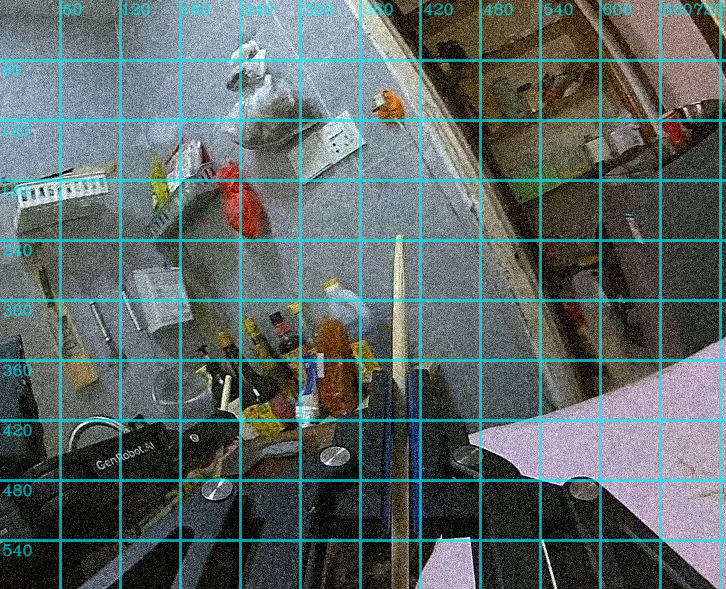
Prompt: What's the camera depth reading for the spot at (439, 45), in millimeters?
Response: The camera is 1693 millimetres from the spot at (439, 45).

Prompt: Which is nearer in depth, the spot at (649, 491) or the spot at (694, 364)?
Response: The spot at (649, 491) is in front.

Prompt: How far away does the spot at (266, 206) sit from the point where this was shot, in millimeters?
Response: It's about 857 millimetres away.

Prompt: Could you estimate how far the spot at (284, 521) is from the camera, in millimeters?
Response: It's 62 millimetres away.

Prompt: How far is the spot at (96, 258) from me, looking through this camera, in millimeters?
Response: 766 millimetres, roughly.

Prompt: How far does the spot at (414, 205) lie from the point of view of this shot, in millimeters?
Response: About 716 millimetres.

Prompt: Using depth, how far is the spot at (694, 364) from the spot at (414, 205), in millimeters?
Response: Somewhere around 560 millimetres.

